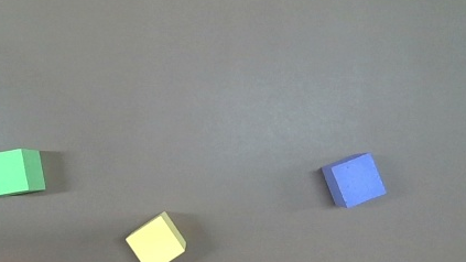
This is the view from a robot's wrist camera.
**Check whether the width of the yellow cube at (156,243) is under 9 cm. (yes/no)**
Yes

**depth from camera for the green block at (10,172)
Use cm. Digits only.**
58.3

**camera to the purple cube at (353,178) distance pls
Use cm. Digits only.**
58.5

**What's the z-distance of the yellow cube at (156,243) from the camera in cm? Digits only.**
59.1

